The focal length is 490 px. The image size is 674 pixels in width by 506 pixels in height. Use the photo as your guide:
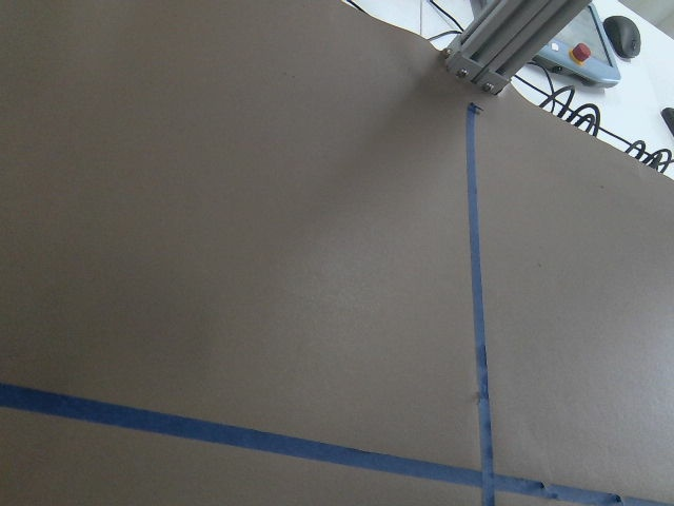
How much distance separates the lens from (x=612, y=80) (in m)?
0.848

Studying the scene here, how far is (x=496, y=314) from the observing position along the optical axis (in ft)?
1.252

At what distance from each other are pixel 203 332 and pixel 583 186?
435 millimetres

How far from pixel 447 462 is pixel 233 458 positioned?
0.136 m

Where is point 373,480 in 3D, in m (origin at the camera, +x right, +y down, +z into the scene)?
(0.020, 0.128, 0.280)

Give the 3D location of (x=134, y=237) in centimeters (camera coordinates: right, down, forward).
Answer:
(-11.7, -1.0, 28.1)

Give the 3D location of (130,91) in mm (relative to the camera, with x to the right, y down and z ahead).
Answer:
(-136, -108, 320)

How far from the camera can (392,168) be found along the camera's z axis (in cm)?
40.0

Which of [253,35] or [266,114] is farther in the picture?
[253,35]

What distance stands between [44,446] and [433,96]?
1.339ft

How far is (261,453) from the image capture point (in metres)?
0.261

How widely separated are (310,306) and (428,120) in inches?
9.04

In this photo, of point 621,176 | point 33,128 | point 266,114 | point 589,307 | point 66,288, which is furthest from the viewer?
point 621,176

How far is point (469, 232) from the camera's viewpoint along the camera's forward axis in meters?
0.409

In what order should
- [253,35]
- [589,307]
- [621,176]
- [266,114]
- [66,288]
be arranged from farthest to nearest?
[621,176] > [589,307] > [253,35] > [266,114] > [66,288]

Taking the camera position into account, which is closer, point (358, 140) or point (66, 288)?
point (66, 288)

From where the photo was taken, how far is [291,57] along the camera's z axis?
0.401m

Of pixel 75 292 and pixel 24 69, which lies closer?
pixel 75 292

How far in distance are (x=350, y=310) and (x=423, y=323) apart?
59 mm

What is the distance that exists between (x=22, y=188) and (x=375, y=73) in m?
0.300

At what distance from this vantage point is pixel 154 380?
25.4cm

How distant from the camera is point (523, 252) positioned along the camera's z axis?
43.1 centimetres

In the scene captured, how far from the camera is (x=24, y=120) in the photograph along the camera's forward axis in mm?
280
